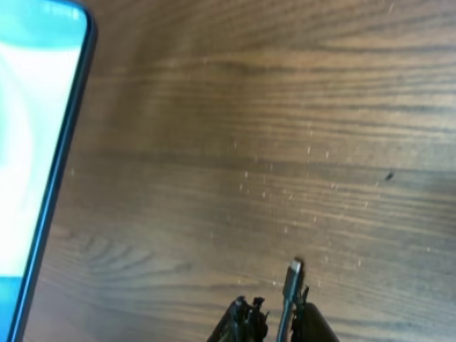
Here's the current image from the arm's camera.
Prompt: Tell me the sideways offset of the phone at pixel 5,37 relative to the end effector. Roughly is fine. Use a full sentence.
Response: The lateral shift required before the jaws line up with the phone at pixel 5,37 is 0.09 meters left.

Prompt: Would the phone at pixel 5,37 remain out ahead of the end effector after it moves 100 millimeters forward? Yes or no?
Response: no

